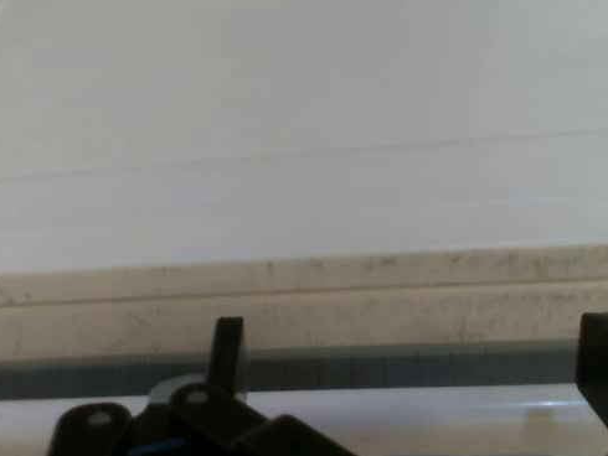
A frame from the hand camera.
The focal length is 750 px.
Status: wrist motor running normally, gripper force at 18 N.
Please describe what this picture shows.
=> A close view of a pale, smooth surface with a scuffed beige strip and a dark grey band running across it, with black gripper parts at the lower edges.
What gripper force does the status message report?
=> 18 N
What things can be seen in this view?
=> A pale panel, a scuffed beige strip, a dark grey band, a shiny pale surface and black gripper parts.
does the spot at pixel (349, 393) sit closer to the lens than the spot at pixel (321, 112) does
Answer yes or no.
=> Yes
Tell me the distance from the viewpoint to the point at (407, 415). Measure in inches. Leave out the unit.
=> 8.9
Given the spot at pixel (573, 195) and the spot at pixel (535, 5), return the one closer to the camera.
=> spot at pixel (573, 195)
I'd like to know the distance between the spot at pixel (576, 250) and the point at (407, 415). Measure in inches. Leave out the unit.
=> 3.0
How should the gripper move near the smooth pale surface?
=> Slowly and gently, to avoid scratching it.
